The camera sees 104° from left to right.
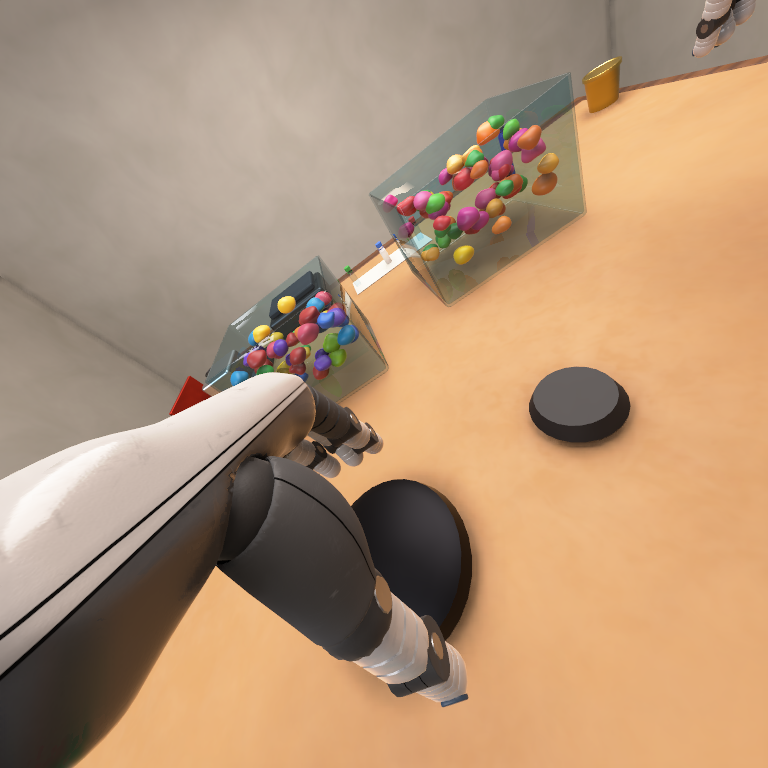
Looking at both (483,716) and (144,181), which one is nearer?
(483,716)

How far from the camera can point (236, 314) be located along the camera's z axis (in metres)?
2.709

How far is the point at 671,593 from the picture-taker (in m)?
0.250

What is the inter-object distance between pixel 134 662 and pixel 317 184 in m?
2.762

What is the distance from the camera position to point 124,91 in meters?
1.791

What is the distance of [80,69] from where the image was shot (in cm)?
170.6

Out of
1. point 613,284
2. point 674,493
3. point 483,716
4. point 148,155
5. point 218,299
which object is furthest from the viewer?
point 218,299

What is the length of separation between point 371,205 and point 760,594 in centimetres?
277.4

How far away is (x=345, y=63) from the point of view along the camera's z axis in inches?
75.98

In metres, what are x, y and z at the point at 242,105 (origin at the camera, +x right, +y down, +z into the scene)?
(-0.923, -1.817, 1.937)

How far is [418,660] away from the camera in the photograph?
0.123 m

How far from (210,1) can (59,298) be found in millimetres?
2259

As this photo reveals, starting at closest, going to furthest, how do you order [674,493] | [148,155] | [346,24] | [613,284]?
[674,493], [613,284], [346,24], [148,155]

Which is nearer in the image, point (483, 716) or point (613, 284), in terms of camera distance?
point (483, 716)

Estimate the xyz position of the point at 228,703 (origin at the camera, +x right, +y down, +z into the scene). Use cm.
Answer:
(-20.6, 42.3, 39.3)

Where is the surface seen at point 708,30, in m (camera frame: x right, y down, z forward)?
(0.392, -0.427, 0.358)

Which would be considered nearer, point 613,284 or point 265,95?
point 613,284

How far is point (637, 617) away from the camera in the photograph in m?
0.252

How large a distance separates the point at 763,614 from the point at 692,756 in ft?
0.364

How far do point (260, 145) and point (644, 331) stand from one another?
2607 millimetres

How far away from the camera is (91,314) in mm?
2447

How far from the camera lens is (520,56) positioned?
2103mm

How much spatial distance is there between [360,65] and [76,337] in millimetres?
2930
